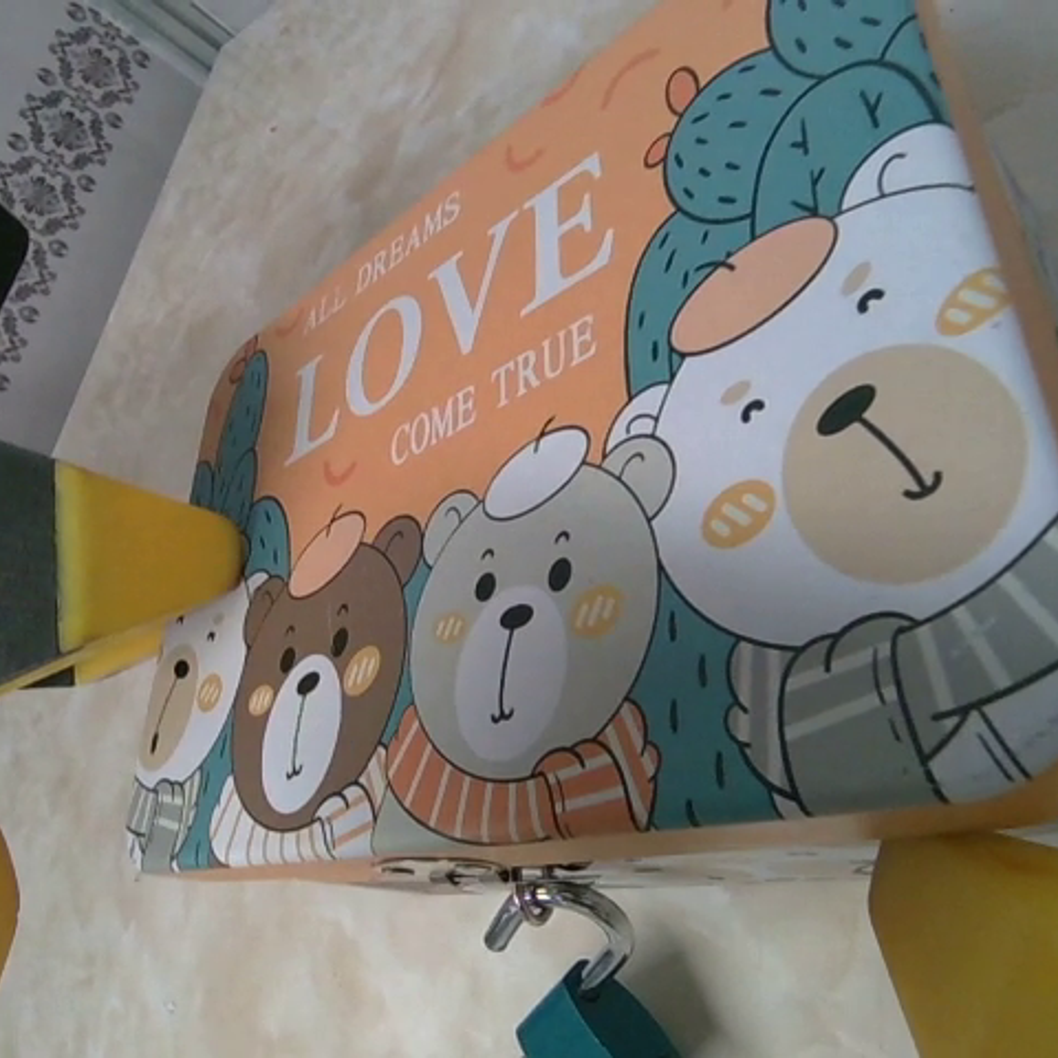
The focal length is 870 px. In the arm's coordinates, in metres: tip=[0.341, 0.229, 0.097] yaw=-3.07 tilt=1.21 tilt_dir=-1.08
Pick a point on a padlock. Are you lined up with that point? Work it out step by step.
Padlock: at (598, 1021)
Where the gripper would land if lowered vertically: (545, 885)
Gap right in the picture ≈ -0.032 m (as if seen from straight overhead; perspective puts the point's pixel right of the landing spot)
Gap up in the picture ≈ -0.011 m
Picture right, in the arm's axes = (cos(yaw), sin(yaw)) = (cos(-3.07), sin(-3.07)) = (-0.997, -0.072)
Picture up, in the arm's axes = (-sin(yaw), cos(yaw)) = (0.072, -0.997)
Move = gap right × picture right + gap up × picture up = -0.032 × (-0.997, -0.072) + (-0.011) × (0.072, -0.997) = (0.031, 0.013) m
New position = tip + move = (0.341, 0.229) + (0.031, 0.013) = (0.372, 0.242) m
Length of the move = √(0.031² + 0.013²) = 0.034 m
Lined up (within 0.02 m)? 0.034 ≥ 0.02, so no
